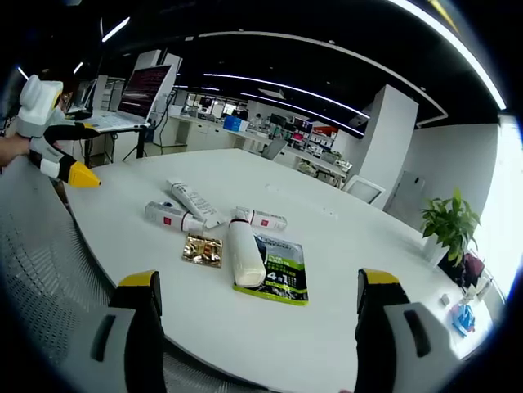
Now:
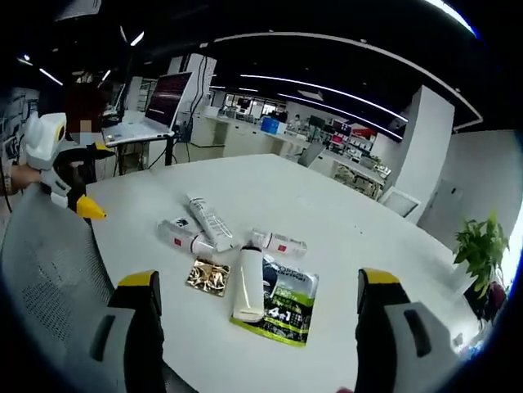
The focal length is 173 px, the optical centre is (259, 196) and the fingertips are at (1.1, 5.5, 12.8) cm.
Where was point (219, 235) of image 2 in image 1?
[206, 213]
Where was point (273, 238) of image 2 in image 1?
[255, 214]
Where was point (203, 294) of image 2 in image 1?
[201, 266]
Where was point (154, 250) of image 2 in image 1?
[142, 232]
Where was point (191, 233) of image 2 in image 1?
[180, 212]
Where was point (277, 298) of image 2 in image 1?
[271, 264]
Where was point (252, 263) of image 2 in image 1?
[244, 232]
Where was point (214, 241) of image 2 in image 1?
[202, 218]
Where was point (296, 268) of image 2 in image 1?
[280, 239]
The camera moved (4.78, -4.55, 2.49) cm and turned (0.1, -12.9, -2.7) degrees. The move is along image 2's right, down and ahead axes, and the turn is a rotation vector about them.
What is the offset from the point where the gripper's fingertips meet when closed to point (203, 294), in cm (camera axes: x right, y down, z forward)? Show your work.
Same point in image 1: (201, 266)
Lens distortion: too large to triangulate
Estimated depth ≈ 22.2 cm
Right of the camera ≈ -8.4 cm
Down from the camera ≈ 14.9 cm
From the fingertips = (right, down, depth) - fingertips = (-8.4, 14.9, 22.2) - (1.1, 5.5, 12.8) = (-9.5, 9.4, 9.4) cm
Between the fingers? no
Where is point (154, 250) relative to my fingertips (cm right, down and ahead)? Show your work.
Same point in image 1: (142, 232)
Lens distortion: large, but it has little effect on this depth
Without the rotation = (142, 232) rotated by (-0.1, 12.9, 2.7) degrees = (191, 224)
Parallax in x = 191 - 154 = 37 px
Pixels from centre = 191 - 259 = -68 px
Depth = (focal length × move right - pixels from centre × move ahead) / parallax = (173 × 4.78 - (-68) × 2.49) / 37 = (826.94 - (-169.32)) / 37 = 996.26 / 37 = 26.9 cm
Right of the camera ≈ -19.8 cm
Down from the camera ≈ 10.2 cm
From the fingertips = (right, down, depth) - fingertips = (-19.8, 10.2, 26.9) - (1.1, 5.5, 12.8) = (-20.9, 4.7, 14.1) cm
Between the fingers? no
